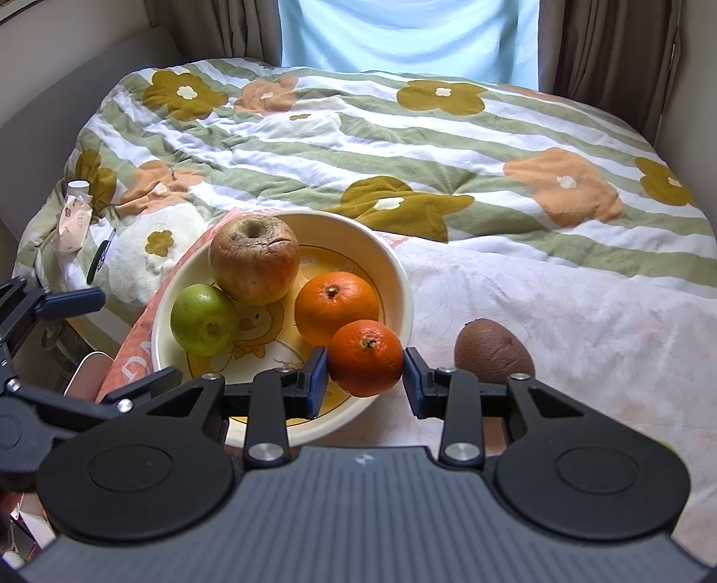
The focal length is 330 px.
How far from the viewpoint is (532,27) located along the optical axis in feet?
2.982

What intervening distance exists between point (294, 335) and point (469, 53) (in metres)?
1.387

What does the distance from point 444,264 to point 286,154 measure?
2.026ft

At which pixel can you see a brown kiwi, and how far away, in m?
(492,356), 0.196 m

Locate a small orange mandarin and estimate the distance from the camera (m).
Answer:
(364, 358), 0.127 m

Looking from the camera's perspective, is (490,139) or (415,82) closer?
(490,139)

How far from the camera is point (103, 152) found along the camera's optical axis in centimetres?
72.0

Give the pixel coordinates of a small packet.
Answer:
[73,219]

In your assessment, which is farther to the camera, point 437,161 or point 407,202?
point 437,161

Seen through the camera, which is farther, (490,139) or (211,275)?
(490,139)

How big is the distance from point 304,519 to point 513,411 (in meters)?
0.060

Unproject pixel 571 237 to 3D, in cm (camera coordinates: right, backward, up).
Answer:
(39.5, -53.9, 7.5)

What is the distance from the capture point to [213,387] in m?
0.084

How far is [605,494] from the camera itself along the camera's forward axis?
0.119 feet

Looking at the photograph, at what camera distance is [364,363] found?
0.416 feet

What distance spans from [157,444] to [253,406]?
0.028 metres

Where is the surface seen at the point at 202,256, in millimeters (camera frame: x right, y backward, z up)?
(-140, -269, 18)

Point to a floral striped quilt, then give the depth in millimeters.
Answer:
(403, 149), 729 millimeters

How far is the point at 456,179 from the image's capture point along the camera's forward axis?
65.7cm

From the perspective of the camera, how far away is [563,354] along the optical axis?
0.217 meters

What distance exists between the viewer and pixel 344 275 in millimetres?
224
